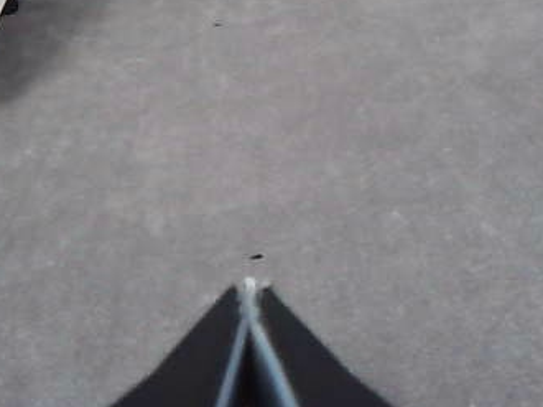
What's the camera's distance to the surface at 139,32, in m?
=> I'd say 0.510m.
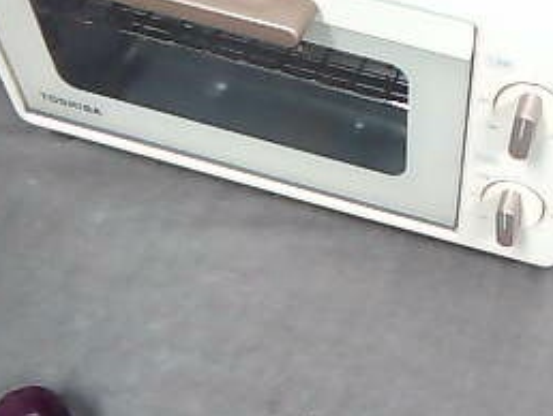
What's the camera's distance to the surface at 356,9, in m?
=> I'd say 0.481m.
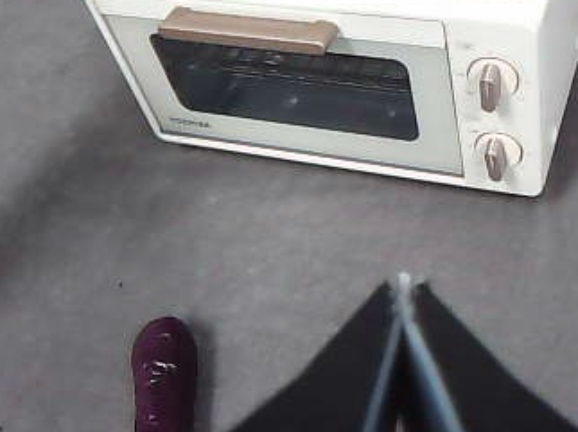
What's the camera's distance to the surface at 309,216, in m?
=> I'd say 0.710m.
